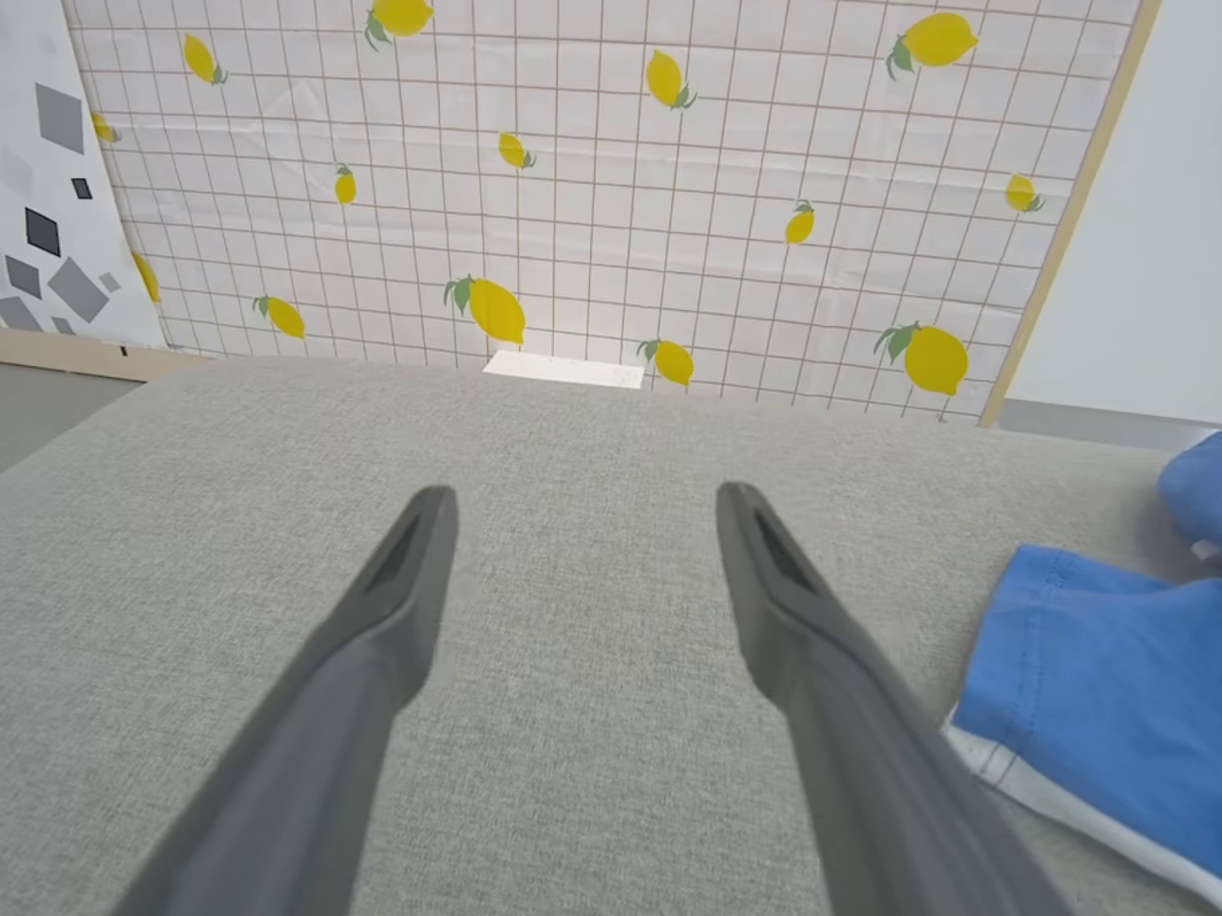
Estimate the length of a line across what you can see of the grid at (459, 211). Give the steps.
True span ≈ 128.3 cm
Edges: (120, 211), (1077, 211)
Apparent span = 1077 - 120 = 957 px
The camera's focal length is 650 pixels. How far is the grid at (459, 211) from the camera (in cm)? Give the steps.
Distance = focal length × true span / apparent span = 650 × 128.3 / 957 = 87.1 cm
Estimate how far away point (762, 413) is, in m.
0.391
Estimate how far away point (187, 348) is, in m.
1.094
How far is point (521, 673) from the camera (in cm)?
22.3
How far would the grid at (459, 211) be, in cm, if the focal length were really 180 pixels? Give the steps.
Distance = focal length × true span / apparent span = 180 × 128.3 / 957 = 24.1 cm
